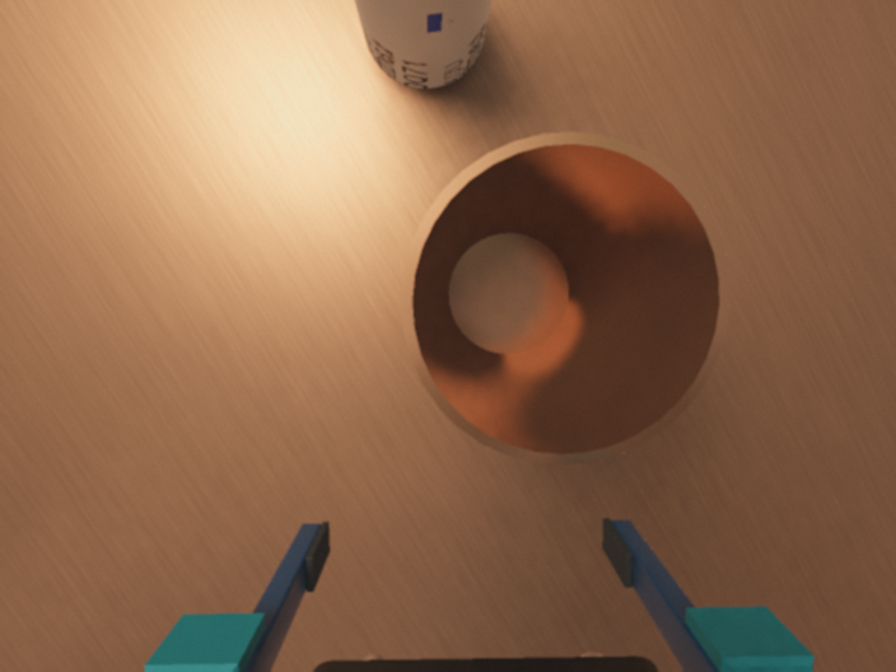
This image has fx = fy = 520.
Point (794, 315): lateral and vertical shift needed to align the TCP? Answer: 16.2 centimeters right, then 5.2 centimeters up
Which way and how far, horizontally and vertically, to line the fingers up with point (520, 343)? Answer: 2.9 centimeters right, then 4.0 centimeters up
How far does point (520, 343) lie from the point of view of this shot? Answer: 24.4 centimeters
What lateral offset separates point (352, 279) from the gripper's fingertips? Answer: 4.9 centimeters left
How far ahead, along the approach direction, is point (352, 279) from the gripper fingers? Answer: 10.6 centimeters
